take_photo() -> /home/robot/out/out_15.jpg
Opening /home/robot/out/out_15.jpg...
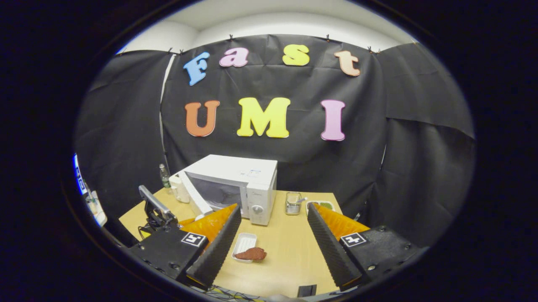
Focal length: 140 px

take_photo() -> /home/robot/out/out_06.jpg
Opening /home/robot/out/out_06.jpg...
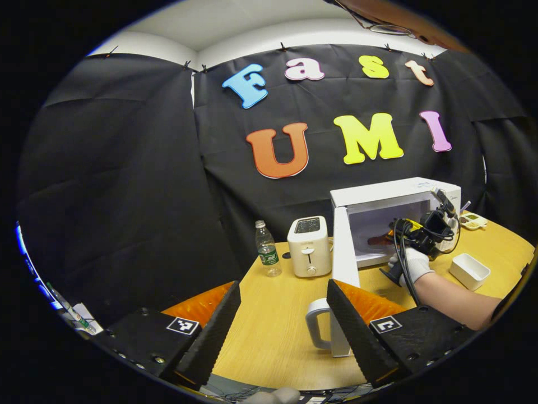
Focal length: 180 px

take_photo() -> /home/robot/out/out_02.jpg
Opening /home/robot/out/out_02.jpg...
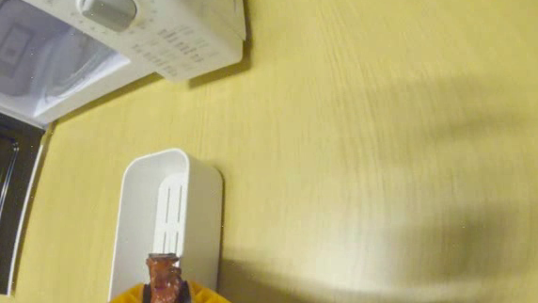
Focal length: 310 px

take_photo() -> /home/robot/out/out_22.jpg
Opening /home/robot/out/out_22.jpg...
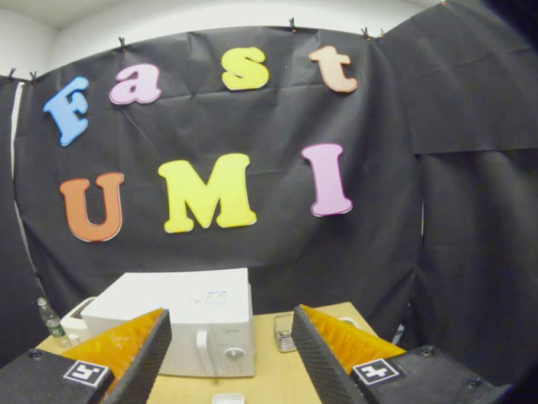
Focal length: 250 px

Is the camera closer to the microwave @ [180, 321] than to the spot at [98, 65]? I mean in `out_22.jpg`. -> yes
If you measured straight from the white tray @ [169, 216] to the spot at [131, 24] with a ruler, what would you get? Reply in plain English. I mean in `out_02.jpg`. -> From the white tray @ [169, 216] to the spot at [131, 24] it is 18.0 cm.
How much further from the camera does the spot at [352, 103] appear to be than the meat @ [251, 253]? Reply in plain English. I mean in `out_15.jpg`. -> The difference in camera distance, the spot at [352, 103] minus the meat @ [251, 253], is 42.7 cm.
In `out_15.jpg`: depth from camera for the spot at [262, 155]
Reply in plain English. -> The distance from the camera to the spot at [262, 155] is 95.1 cm.
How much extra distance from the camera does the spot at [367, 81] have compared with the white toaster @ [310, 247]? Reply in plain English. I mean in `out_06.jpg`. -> Measured from the camera, the spot at [367, 81] sits behind the white toaster @ [310, 247] by 20.0 cm.
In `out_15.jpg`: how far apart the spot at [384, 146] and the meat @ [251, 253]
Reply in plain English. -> The spot at [384, 146] and the meat @ [251, 253] are 110.8 cm apart.
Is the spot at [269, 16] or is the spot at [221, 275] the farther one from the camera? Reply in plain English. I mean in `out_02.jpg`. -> Of the spot at [269, 16] and the spot at [221, 275], the more remote from the camera is the spot at [269, 16].
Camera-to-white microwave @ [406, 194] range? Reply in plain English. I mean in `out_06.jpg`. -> The white microwave @ [406, 194] has a depth from the camera of 37.1 cm.
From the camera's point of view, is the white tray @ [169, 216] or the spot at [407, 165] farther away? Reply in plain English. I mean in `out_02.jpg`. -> Of the spot at [407, 165] and the white tray @ [169, 216], the more remote from the camera is the white tray @ [169, 216].
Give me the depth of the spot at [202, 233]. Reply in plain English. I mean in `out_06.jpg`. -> The spot at [202, 233] appears at a camera distance of 78.1 cm.
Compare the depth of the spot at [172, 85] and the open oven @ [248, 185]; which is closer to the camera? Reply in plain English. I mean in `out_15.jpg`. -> For the spot at [172, 85] versus the open oven @ [248, 185], closer to the camera is the open oven @ [248, 185].
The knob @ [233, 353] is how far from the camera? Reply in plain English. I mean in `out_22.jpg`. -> Relative to the camera, the knob @ [233, 353] sits at a depth of 44.7 cm.
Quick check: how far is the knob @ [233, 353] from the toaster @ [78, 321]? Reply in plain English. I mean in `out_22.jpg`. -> Straight-line distance, the knob @ [233, 353] to the toaster @ [78, 321]: 47.6 cm.
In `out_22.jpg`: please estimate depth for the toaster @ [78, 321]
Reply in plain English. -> The toaster @ [78, 321] has a depth from the camera of 46.2 cm.
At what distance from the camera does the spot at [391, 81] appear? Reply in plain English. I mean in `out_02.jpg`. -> The spot at [391, 81] sits 21.8 cm from the camera.
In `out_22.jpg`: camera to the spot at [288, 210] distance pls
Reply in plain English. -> Relative to the camera, the spot at [288, 210] sits at a depth of 93.6 cm.
